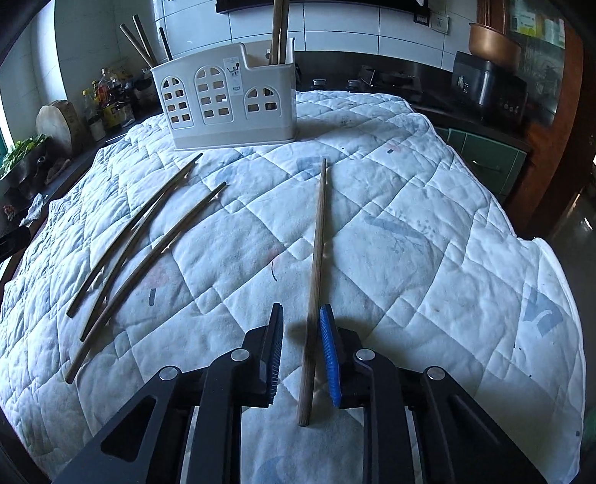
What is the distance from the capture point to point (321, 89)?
62.0 centimetres

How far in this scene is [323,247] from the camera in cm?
16.9

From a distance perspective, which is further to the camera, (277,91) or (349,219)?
(277,91)

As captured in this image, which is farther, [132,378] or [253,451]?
[132,378]

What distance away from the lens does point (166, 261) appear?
0.549 ft

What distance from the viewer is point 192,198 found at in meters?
0.221

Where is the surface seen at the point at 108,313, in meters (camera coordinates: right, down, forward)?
(-0.147, 0.053, 0.132)

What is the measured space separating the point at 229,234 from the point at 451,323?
17.4cm

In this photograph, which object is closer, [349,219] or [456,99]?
[349,219]

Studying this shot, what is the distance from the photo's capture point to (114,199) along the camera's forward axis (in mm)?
243

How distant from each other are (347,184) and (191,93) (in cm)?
23.2

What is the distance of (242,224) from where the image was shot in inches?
7.51

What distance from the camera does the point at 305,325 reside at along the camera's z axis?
0.430ft

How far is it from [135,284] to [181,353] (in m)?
0.075

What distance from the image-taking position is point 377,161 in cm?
25.2

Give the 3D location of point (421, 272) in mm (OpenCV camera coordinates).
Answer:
(87, 21, 149)

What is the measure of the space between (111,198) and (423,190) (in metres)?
0.386
